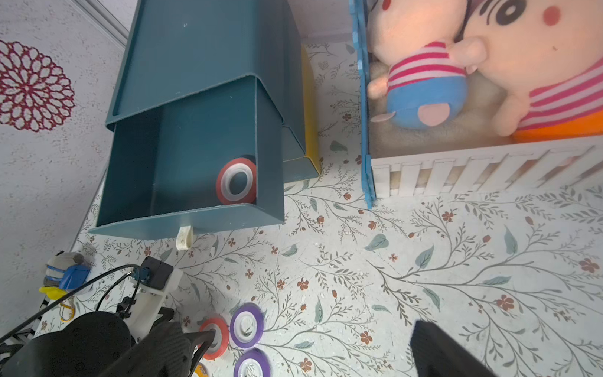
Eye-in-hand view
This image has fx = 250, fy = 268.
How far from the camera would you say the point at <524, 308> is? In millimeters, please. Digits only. 281
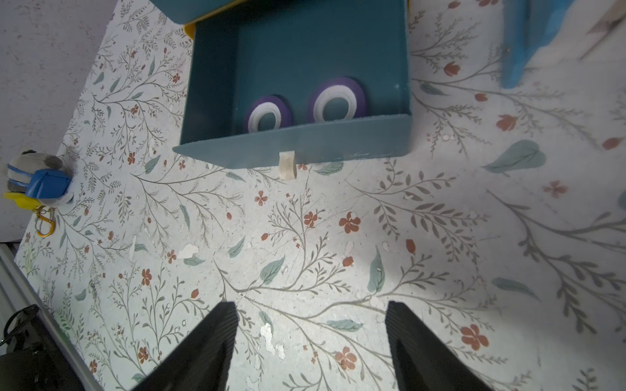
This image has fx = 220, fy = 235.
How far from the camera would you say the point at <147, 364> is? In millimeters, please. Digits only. 243
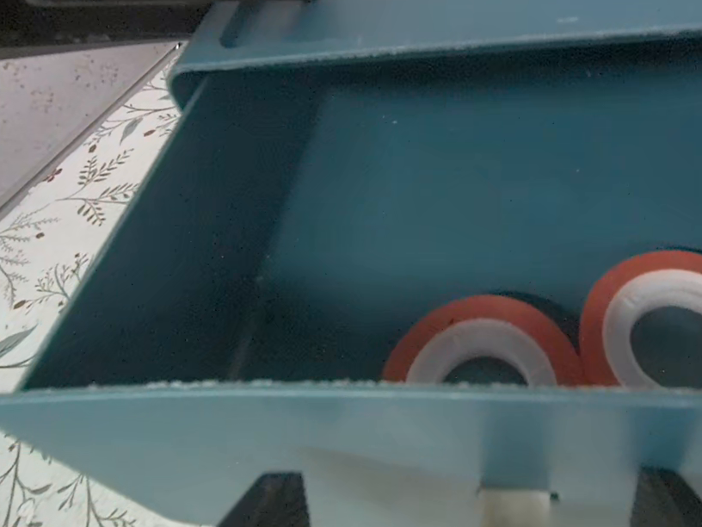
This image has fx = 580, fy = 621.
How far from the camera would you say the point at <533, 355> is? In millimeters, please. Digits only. 145
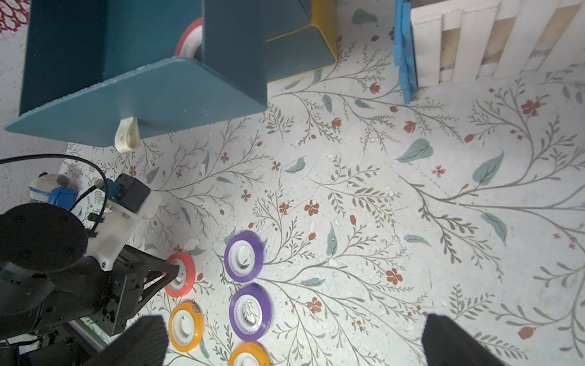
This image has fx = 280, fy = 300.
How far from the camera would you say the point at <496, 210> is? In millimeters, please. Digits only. 243
